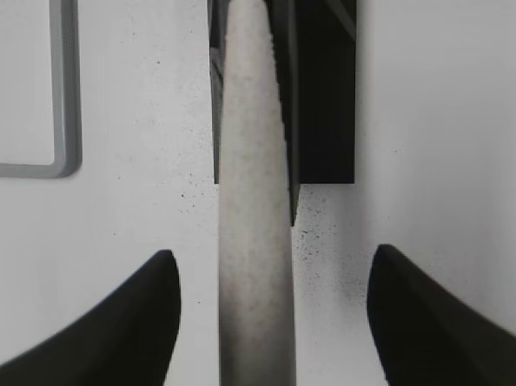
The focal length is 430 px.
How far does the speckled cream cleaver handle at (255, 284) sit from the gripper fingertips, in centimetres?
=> 2.2 centimetres.
